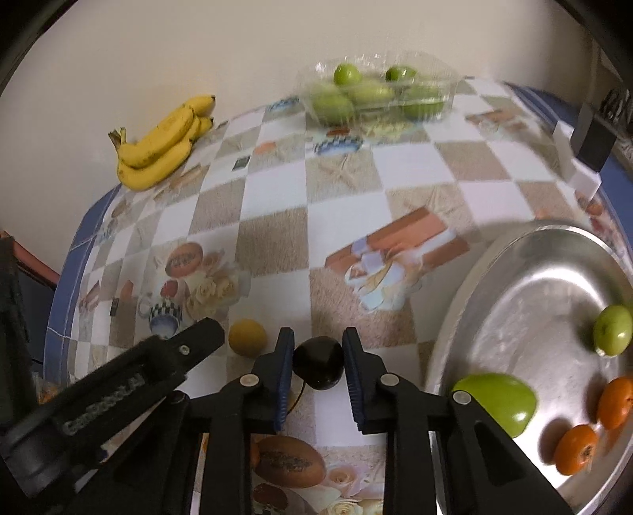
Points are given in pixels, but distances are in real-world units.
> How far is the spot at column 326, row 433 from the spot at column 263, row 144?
Close to 30.5 cm.
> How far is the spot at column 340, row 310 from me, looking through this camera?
Roughly 15.9 cm.
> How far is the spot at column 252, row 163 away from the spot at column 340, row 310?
Roughly 20.2 cm.
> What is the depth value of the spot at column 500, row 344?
Looks like 11.6 cm.
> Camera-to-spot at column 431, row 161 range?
I'd estimate 19.1 cm.
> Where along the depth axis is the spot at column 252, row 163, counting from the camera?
The camera is 25.6 cm from the spot at column 252, row 163.
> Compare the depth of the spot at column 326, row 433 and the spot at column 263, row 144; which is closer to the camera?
The spot at column 326, row 433, I think.
